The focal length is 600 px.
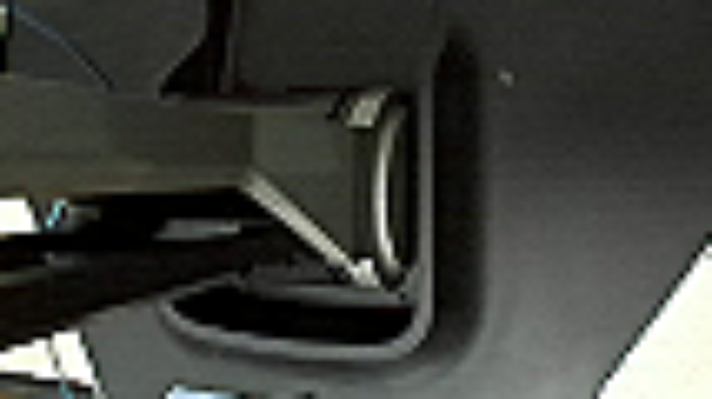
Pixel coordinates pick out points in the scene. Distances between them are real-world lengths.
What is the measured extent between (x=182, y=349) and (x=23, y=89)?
333 millimetres

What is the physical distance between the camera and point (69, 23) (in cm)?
53.2

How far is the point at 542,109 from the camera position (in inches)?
14.35

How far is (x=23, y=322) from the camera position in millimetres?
182

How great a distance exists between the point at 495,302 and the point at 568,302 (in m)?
0.044

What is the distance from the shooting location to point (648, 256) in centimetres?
34.2

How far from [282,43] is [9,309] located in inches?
13.44

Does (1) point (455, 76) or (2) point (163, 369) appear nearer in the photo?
(1) point (455, 76)

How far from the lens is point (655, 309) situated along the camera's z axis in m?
0.341

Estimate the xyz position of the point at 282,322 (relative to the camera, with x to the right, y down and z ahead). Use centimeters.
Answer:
(-4.9, 8.5, 43.1)

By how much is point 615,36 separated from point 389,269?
0.198m

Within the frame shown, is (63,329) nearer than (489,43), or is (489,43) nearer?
(63,329)

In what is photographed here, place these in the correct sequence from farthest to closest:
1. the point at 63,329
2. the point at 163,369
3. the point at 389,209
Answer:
the point at 163,369
the point at 389,209
the point at 63,329

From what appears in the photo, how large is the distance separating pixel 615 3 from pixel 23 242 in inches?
13.32

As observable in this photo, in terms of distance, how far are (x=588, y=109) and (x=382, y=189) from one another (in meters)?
0.142

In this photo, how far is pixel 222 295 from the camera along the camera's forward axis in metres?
0.477

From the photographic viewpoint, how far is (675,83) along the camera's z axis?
34.0 cm

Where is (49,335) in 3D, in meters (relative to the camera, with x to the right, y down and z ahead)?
(-0.091, 0.041, 0.194)

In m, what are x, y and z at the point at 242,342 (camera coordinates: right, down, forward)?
(-0.075, 0.096, 0.422)

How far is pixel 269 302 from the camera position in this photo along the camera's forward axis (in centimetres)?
46.5

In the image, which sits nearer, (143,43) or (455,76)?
(455,76)

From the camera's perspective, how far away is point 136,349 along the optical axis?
493 millimetres

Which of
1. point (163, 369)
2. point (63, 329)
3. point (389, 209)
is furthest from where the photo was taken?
point (163, 369)
